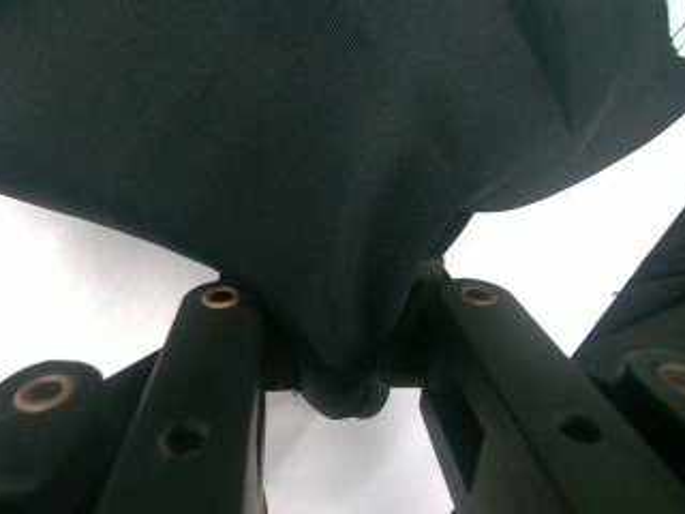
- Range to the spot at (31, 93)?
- 7 cm
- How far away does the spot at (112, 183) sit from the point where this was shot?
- 8 cm
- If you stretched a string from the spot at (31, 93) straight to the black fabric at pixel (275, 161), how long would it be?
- 4 cm
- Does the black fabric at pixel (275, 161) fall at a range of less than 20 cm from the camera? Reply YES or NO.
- YES
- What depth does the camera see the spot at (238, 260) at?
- 9 cm
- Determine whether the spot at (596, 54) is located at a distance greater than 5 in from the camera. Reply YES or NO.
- NO
